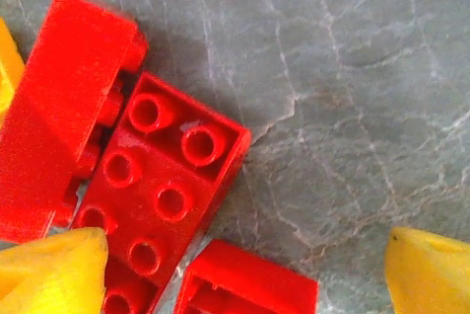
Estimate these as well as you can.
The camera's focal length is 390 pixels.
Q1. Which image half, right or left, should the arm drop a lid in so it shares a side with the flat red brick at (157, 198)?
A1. Left.

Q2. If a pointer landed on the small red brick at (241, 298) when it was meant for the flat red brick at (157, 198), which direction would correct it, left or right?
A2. Left.

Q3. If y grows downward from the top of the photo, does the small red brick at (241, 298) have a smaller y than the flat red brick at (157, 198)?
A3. No.

